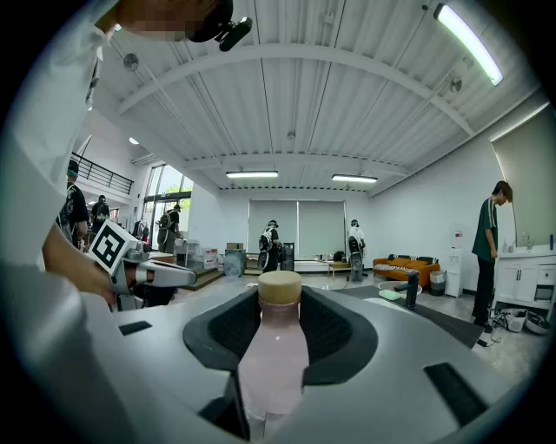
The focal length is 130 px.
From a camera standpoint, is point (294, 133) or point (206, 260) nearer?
point (294, 133)

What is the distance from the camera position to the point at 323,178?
12.266 feet

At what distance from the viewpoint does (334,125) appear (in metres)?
1.767

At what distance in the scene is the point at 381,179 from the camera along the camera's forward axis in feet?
11.234

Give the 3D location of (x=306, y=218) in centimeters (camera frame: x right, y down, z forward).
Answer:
(96.5, -18.0, 473.5)

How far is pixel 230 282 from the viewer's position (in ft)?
10.601

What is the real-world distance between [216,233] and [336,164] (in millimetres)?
4447

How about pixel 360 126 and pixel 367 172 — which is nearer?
pixel 360 126

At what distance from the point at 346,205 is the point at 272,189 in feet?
9.185

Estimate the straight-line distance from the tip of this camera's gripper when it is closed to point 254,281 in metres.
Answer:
3.720

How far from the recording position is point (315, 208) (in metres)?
4.752

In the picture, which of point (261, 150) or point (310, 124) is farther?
point (261, 150)

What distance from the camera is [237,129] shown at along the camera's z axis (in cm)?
194.9

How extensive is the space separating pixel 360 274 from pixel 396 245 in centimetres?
149.7

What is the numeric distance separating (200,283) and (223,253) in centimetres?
197.0

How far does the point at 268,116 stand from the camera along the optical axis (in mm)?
1696

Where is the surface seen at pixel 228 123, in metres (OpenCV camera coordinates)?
(-0.842, -1.651, 1.787)

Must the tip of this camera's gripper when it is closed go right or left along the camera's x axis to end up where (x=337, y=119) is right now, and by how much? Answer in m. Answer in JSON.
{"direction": "right", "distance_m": 0.905}

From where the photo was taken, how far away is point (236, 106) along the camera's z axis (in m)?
1.472

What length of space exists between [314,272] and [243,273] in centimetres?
233.9

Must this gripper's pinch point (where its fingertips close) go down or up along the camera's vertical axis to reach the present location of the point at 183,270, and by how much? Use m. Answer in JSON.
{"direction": "down", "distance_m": 0.034}

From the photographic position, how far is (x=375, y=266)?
10.712ft

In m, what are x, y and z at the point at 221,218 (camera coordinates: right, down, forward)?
(-2.155, -0.152, 4.653)

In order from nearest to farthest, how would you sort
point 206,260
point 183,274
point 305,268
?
point 183,274 → point 206,260 → point 305,268

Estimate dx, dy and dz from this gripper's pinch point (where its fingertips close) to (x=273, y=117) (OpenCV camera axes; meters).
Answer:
(-0.095, -1.693, 1.604)

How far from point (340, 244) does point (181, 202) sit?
6.952 meters

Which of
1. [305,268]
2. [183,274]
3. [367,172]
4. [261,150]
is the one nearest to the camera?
[183,274]
